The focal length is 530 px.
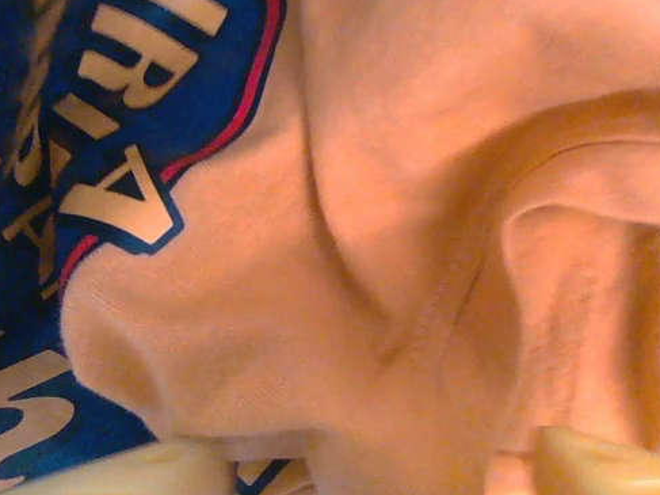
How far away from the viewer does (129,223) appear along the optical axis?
0.277ft

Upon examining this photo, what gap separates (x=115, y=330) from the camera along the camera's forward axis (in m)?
0.081

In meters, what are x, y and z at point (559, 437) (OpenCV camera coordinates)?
(0.036, 0.030, 0.081)

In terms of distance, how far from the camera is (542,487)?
0.282 feet

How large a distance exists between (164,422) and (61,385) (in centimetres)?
4.5

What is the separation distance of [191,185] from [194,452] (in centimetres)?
4.1

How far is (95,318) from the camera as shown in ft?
0.266

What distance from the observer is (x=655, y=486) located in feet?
0.215

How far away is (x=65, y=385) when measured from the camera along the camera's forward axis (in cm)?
11.7

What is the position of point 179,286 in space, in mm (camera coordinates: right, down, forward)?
(-23, 6, 83)

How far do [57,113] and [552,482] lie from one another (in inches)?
4.28

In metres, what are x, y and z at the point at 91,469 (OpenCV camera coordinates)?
(-0.034, 0.032, 0.077)

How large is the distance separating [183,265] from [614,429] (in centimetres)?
9.0

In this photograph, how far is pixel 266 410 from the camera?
8.1 cm

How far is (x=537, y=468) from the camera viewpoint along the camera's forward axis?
89mm

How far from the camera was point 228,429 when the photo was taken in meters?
0.082
